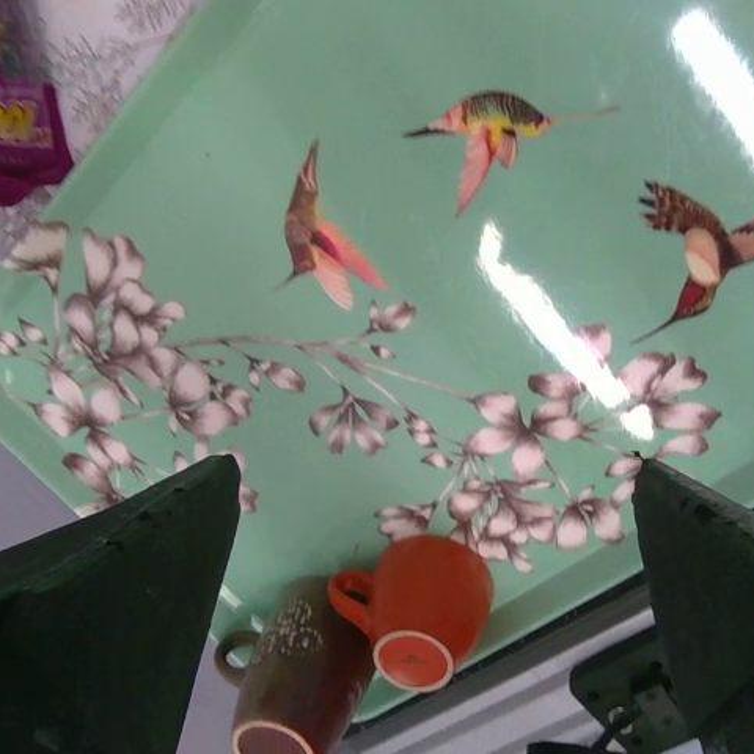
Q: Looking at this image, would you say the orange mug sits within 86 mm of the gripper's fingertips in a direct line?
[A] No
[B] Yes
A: A
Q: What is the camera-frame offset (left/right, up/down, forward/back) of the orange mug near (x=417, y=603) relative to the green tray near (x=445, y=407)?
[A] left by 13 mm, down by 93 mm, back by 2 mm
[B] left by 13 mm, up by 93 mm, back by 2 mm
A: A
